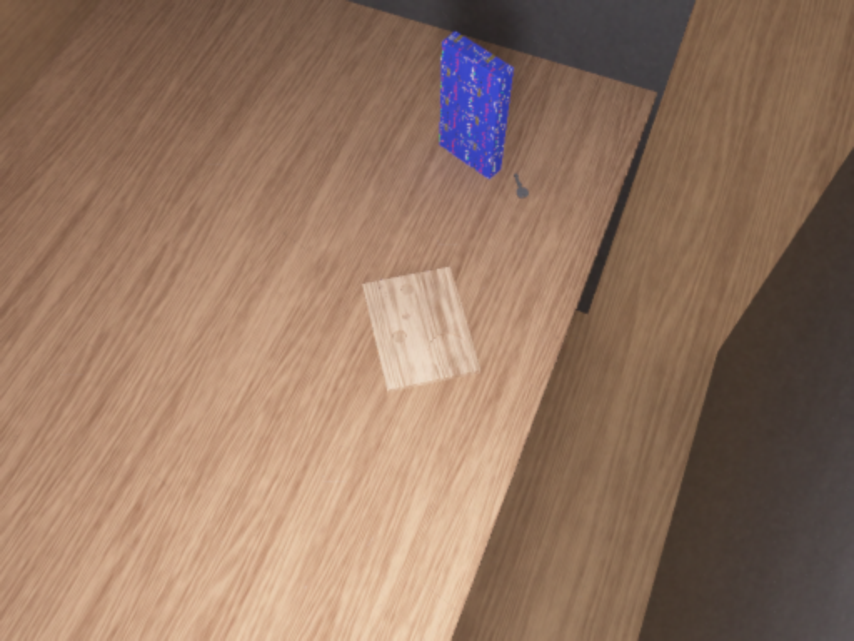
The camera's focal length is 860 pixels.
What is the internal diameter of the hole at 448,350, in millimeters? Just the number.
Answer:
54
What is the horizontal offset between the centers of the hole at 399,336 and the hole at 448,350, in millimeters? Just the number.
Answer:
70
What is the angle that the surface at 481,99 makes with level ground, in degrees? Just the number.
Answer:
90
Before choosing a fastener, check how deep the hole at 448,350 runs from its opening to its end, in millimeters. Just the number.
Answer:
4
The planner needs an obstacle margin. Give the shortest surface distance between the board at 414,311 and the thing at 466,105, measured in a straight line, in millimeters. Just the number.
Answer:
174
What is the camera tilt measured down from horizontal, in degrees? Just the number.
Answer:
61
